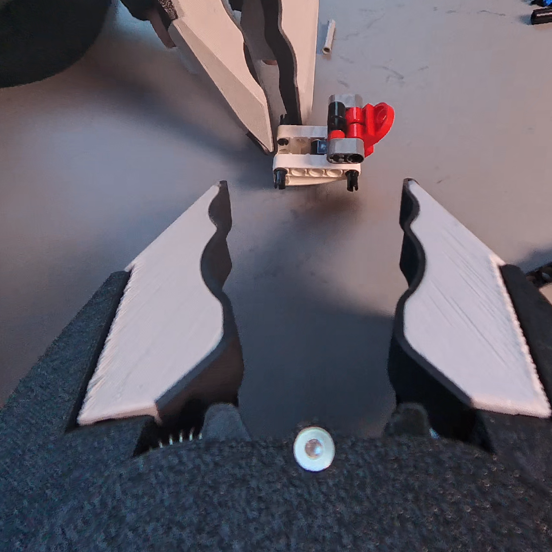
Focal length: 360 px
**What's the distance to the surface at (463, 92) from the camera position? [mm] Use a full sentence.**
From the lens, the surface at (463, 92) is about 167 millimeters away.

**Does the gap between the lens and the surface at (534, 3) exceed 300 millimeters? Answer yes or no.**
no

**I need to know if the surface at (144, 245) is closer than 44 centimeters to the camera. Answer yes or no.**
yes

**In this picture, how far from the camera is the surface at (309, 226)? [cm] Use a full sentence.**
The surface at (309, 226) appears at a camera distance of 17.4 centimeters.

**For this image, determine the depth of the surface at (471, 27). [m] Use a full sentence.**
Looking through the camera, the surface at (471, 27) is about 0.174 meters away.

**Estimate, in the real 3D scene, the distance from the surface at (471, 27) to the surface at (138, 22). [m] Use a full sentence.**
The actual distance between the surface at (471, 27) and the surface at (138, 22) is close to 0.226 meters.

